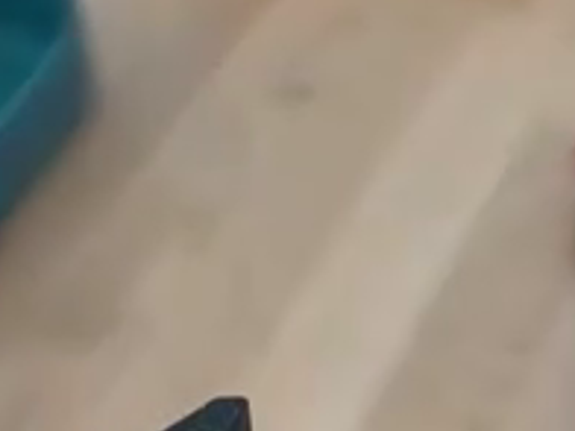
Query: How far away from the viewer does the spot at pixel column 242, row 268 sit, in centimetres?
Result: Maybe 38.4 centimetres.
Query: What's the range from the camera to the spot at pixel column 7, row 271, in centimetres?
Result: It's 39.8 centimetres away.
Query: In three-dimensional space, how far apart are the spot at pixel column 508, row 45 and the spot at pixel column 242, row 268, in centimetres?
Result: Roughly 16.2 centimetres.
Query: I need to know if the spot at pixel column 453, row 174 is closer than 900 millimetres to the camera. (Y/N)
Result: Y
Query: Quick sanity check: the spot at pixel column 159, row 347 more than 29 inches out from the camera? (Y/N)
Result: N
